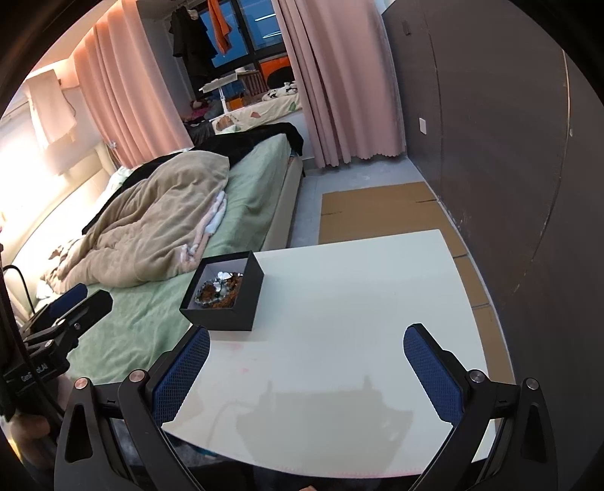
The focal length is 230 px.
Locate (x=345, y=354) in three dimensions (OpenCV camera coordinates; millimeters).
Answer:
(49, 115, 267)

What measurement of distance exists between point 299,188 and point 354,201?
0.483 meters

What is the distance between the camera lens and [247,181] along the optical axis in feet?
2.587

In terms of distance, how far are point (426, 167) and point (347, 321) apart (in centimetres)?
130.6

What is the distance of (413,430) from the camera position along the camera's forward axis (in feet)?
0.577

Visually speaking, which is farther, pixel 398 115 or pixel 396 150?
pixel 396 150

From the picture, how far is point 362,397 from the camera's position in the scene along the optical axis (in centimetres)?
22.2

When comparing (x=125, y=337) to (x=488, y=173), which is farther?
(x=488, y=173)

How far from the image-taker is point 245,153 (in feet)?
3.504

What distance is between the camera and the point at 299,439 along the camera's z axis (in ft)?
0.659

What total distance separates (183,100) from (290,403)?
9.459 feet

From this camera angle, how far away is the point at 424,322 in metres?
0.261

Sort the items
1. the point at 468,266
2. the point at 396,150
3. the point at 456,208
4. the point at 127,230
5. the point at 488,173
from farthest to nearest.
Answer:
the point at 396,150 > the point at 456,208 > the point at 468,266 > the point at 127,230 > the point at 488,173

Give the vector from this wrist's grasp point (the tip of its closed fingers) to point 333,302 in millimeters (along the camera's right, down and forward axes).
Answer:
(40, 25, 199)

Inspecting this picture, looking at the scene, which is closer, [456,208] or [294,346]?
[294,346]

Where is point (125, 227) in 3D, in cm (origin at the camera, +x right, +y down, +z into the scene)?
(-68.0, -12.3, 68.2)

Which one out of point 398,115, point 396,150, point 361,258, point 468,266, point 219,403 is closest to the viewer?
point 219,403

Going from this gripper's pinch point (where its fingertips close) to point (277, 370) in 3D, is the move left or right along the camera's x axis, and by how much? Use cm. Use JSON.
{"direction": "left", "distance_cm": 3.7}

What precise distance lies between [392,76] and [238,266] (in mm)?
1596

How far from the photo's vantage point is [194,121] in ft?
6.108

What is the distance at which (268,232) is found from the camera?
0.820 m

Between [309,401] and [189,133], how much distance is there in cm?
211.6

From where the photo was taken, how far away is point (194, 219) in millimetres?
596

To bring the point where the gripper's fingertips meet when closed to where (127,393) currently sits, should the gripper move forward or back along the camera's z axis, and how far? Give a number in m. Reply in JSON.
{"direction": "back", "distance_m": 0.078}

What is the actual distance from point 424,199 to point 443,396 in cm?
130.7

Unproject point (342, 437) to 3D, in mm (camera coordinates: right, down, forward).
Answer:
(40, 189, 194)

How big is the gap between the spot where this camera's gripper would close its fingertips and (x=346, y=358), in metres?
0.164
